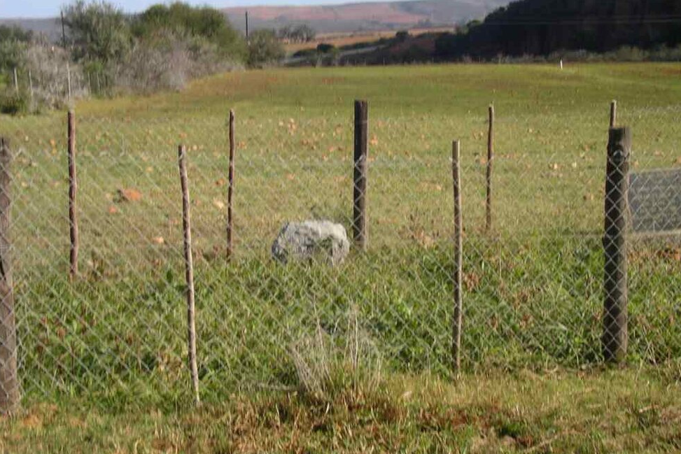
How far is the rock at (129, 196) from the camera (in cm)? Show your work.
Opposite edges: (116, 195), (141, 195)
Actual size: about 28.5 cm
Size in the image = 141 - 116 = 25 px
Focal length: about 1280 px
Distance from the camera = focal length * actual size / size in the image = 1280 * 28.5 / 25 = 1459.2 cm
